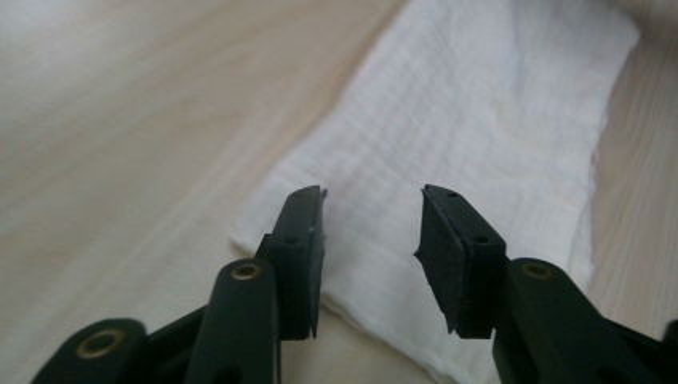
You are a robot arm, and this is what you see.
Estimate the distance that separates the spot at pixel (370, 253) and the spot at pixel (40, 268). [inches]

Best guess: 4.5 inches.

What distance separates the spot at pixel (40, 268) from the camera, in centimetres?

Roughly 11.2 centimetres from the viewpoint.

